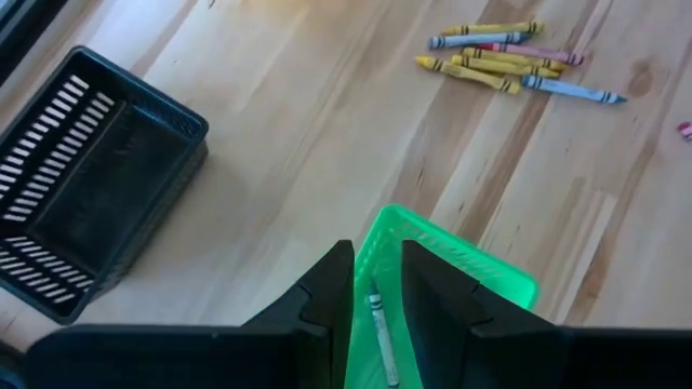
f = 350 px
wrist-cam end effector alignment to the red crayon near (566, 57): 18.0 cm right, 6.7 cm up
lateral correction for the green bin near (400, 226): right
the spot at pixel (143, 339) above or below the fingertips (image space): below
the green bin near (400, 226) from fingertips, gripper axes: 2.6 cm right, 4.7 cm down, 12.6 cm forward
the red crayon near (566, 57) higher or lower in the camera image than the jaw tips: higher
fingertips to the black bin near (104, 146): 27.6 cm
